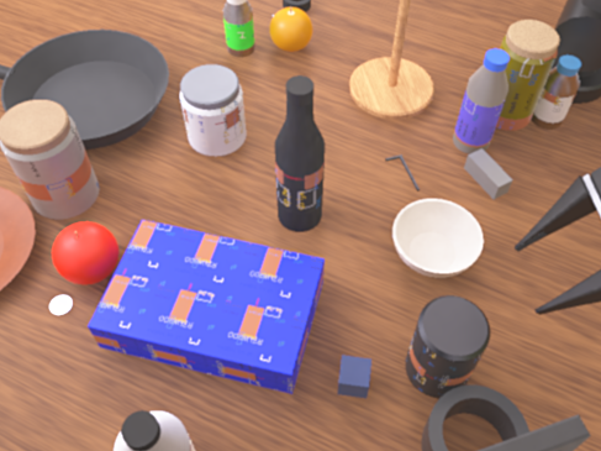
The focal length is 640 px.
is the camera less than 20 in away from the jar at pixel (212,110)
No.
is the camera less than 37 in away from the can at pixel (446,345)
Yes.
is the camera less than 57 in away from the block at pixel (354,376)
Yes.
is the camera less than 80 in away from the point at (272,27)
Yes.
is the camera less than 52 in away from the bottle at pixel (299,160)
Yes.
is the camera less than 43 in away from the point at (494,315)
Yes.
